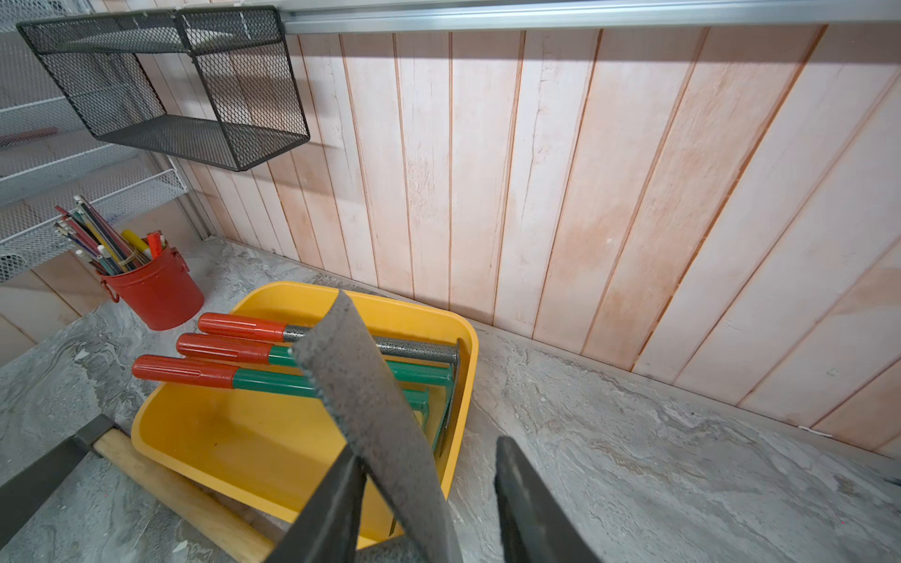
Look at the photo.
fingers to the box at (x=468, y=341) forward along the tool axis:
0.263 m
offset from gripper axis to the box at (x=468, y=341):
right: 0.043 m and down: 0.160 m
